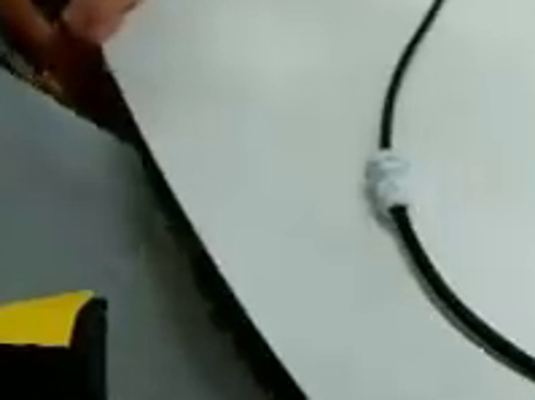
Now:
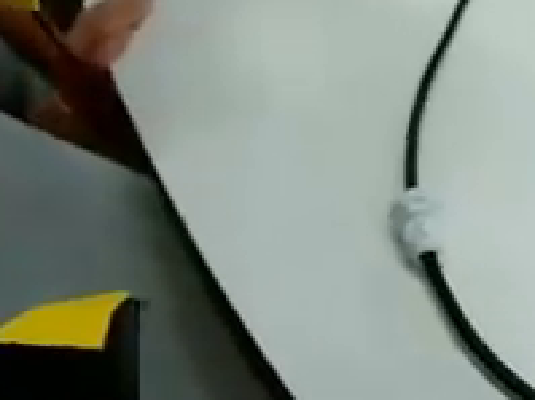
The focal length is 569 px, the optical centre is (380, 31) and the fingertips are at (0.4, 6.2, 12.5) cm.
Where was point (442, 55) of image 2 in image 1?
[418, 43]
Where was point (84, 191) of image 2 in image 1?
[76, 157]
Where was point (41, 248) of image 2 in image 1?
[35, 206]
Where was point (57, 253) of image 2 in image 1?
[46, 218]
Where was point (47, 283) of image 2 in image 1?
[31, 253]
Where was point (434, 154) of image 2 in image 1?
[408, 126]
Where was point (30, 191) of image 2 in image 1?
[24, 154]
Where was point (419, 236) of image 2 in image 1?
[390, 191]
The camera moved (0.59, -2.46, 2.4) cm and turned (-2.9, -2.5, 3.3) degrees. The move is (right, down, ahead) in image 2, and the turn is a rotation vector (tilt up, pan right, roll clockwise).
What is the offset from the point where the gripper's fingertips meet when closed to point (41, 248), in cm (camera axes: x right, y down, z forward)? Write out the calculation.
Match in image 1: (35, 206)
Lens distortion: too large to triangulate
Estimated depth ≈ 24.3 cm
Right of the camera ≈ -17.7 cm
Down from the camera ≈ 11.3 cm
From the fingertips = (right, down, depth) - fingertips = (-17.7, 11.3, 24.3) - (0.4, 6.2, 12.5) = (-18.1, 5.1, 11.8) cm
Would closing now pinch that exact spot? no
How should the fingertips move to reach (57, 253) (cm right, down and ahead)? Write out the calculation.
Match in image 1: (46, 218)
Lens distortion: too large to triangulate
Estimated depth ≈ 24.9 cm
Right of the camera ≈ -17.1 cm
Down from the camera ≈ 11.7 cm
From the fingertips = (right, down, depth) - fingertips = (-17.1, 11.7, 24.9) - (0.4, 6.2, 12.5) = (-17.5, 5.5, 12.4) cm
Would closing now pinch that exact spot? no
